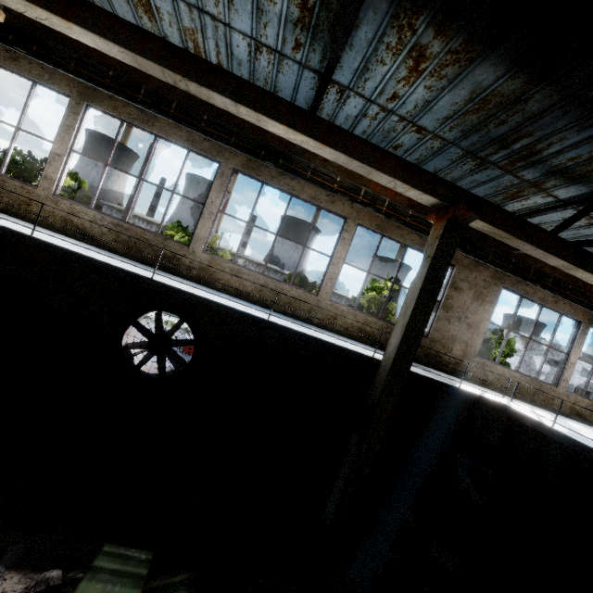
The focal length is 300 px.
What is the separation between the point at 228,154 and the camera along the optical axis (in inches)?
337

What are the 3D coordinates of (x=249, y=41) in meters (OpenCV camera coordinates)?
(-1.01, -5.50, 6.39)

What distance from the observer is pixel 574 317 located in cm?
1090

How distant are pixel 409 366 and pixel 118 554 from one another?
593cm

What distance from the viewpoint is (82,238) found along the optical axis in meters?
8.10

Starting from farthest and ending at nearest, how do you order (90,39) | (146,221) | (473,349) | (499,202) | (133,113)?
(146,221)
(473,349)
(499,202)
(133,113)
(90,39)

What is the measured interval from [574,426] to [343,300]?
46.4m

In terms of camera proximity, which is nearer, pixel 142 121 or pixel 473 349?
pixel 142 121

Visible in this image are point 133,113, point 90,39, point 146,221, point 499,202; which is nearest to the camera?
point 90,39

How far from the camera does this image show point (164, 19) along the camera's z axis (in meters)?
6.68

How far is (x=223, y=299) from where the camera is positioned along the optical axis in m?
7.22

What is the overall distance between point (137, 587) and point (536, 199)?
1147cm

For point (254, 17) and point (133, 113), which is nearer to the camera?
point (254, 17)

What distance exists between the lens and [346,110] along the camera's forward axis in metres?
7.41

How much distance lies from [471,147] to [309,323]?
20.4 feet

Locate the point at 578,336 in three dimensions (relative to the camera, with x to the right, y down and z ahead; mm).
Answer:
(10460, 1494, 10992)

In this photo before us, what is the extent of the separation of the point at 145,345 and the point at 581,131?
439 inches

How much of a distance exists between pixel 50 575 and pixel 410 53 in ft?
32.0

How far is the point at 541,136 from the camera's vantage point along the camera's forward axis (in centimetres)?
605

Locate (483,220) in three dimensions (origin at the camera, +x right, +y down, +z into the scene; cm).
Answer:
(417, -171, 662)

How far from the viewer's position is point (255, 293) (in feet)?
29.4

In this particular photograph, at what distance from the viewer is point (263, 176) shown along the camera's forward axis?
877 centimetres

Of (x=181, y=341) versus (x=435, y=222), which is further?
(x=181, y=341)
